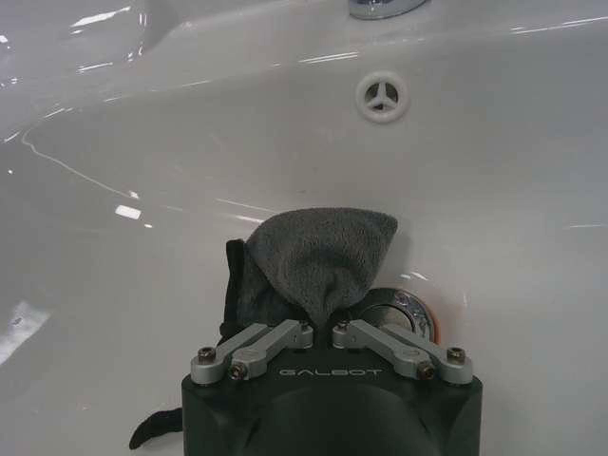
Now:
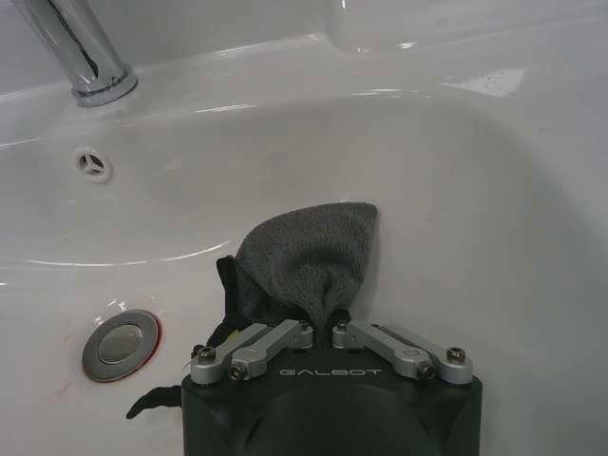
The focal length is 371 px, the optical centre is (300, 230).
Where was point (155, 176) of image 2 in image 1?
[467, 118]
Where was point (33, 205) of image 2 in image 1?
[282, 146]
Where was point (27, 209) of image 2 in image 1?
[271, 150]
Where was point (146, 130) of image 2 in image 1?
[485, 50]
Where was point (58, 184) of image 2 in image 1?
[325, 121]
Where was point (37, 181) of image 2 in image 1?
[298, 115]
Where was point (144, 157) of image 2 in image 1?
[465, 90]
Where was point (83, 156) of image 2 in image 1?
[375, 84]
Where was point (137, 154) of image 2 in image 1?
[455, 85]
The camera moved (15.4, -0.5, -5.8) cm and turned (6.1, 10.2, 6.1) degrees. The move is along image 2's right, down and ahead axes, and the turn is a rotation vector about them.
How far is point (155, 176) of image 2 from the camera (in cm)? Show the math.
Same point in image 1: (467, 118)
Lens distortion: small
Without the rotation = (467, 118) rotated by (-6.1, -10.2, -6.1) degrees = (380, 153)
Disparity in x = 380 - 155 = 225 px
Pixels from centre = 380 - 300 = 80 px
Depth = (focal length * move right - pixels from centre * move ahead) / disparity = (371 * 15.4 - 80 * (-5.8)) / 225 = (5713.4 - (-464)) / 225 = 6177.4 / 225 = 27.5 cm
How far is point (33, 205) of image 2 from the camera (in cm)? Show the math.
Same point in image 1: (282, 146)
Lens distortion: small
Without the rotation = (282, 146) rotated by (-6.1, -10.2, -6.1) degrees = (209, 191)
Disparity in x = 209 - 33 = 176 px
Pixels from centre = 209 - 300 = -91 px
Depth = (focal length * move right - pixels from centre * move ahead) / disparity = (371 * 15.4 - (-91) * (-5.8)) / 176 = (5713.4 - 527.8) / 176 = 5185.6 / 176 = 29.5 cm
